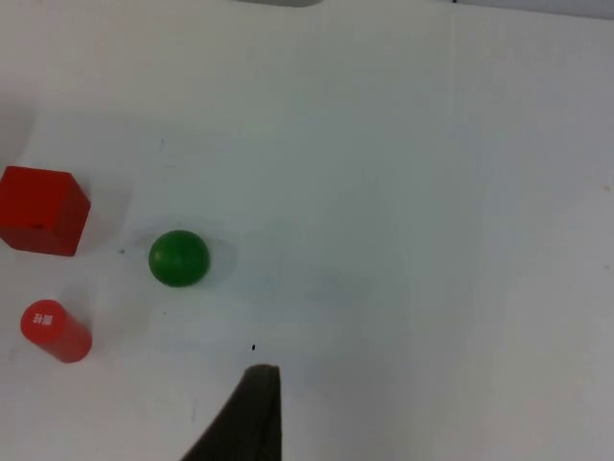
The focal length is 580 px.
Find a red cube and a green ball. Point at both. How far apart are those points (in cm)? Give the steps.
Red cube: pixel (43, 202), depth ~ 42.0 cm
Green ball: pixel (179, 259), depth ~ 41.9 cm
Offset in the image plane ~ 10.5 cm
Depth offset = 42.0 - 41.9 = 0.1 cm
Distance = sqrt(offset in the image plane**2 + depth offset**2) = sqrt(10.5**2 + 0.1**2) = 10.5 cm
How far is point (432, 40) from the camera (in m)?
0.569
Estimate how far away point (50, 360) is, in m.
0.422
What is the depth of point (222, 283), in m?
0.452
